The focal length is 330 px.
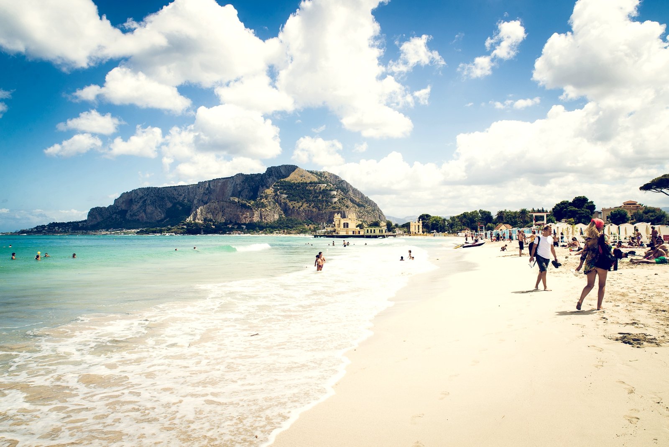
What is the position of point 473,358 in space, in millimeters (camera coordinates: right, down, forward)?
(2123, 2053, 5020)

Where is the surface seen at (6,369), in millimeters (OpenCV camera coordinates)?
(-5469, 2429, 5496)

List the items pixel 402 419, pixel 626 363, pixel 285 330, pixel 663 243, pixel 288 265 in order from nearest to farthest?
pixel 402 419 → pixel 626 363 → pixel 285 330 → pixel 663 243 → pixel 288 265

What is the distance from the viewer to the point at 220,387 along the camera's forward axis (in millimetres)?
4637

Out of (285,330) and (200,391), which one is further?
(285,330)

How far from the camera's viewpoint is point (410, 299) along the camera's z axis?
36.3 ft

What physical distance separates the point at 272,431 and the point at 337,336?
3.56 meters

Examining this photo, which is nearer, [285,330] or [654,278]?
[285,330]

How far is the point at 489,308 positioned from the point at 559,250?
89.9 feet

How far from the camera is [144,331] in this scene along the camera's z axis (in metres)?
7.68

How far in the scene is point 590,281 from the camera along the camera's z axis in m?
7.02

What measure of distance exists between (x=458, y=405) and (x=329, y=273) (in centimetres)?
1600

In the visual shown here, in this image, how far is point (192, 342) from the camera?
685 centimetres

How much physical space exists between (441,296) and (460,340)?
528 cm

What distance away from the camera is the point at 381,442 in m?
3.11

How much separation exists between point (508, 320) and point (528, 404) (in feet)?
12.3

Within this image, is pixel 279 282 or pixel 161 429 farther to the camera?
pixel 279 282

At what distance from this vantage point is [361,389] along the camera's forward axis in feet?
14.3

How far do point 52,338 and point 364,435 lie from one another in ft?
24.7

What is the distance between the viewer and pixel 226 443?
333 centimetres

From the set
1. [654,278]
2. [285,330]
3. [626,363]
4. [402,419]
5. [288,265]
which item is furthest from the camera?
[288,265]

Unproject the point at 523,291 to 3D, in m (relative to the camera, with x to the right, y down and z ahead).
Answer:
(5.81, 2.09, 10.12)

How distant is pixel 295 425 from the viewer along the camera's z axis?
11.7 ft
